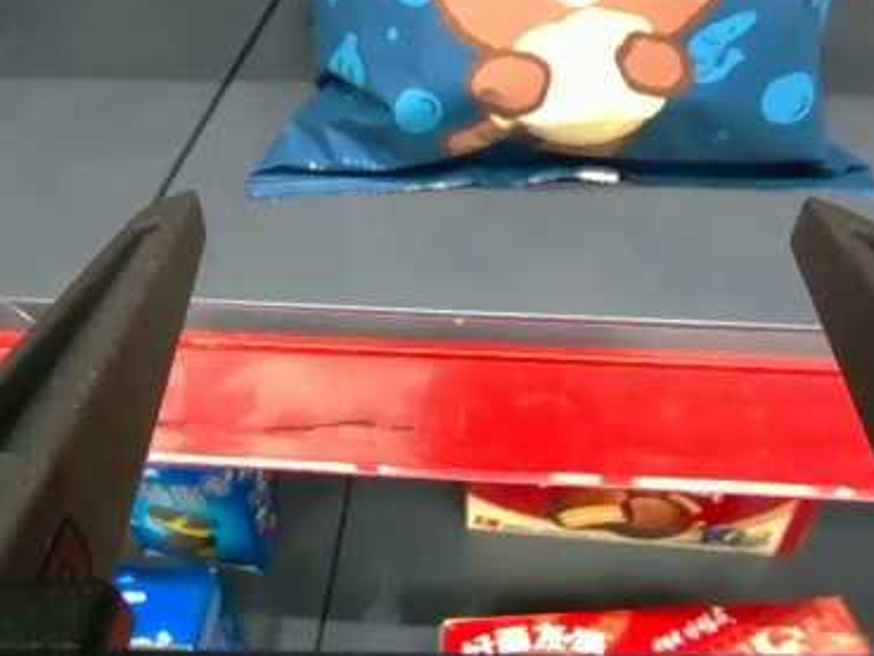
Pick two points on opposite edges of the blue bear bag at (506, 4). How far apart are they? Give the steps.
Actual size ≈ 15.3 cm
Endpoints: (316, 7), (830, 0)
Size in the image = √((830 - 316)² + (7 - 0)²) = 514 px
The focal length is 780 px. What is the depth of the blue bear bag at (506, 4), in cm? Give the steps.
Distance from the camera = focal length · actual size / size in the image = 780 · 15.3 / 514 = 23.2 cm
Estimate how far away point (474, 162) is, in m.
0.26
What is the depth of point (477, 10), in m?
0.22
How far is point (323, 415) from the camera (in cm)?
21.7
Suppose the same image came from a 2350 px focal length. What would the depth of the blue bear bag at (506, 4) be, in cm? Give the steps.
Distance from the camera = focal length · actual size / size in the image = 2350 · 15.3 / 514 = 70.0 cm
